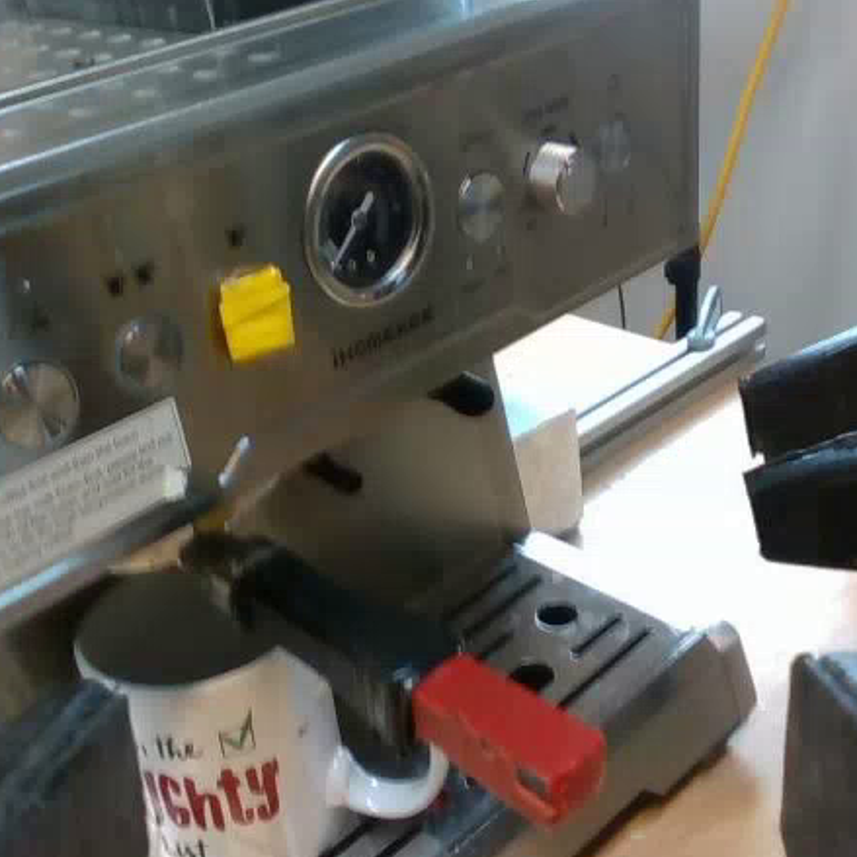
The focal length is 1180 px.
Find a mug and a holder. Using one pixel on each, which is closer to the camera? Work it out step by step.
Mug: pixel (227, 777), depth ≈ 38.7 cm
Holder: pixel (354, 631), depth ≈ 30.5 cm
Depths: 30.5 < 38.7
Closer to the camera: holder
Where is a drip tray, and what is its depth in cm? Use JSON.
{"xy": [666, 670], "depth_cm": 48.9}
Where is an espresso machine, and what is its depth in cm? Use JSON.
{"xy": [178, 250], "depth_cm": 27.7}
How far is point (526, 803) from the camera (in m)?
0.27
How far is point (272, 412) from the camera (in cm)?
31.3
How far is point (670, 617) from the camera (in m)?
0.52
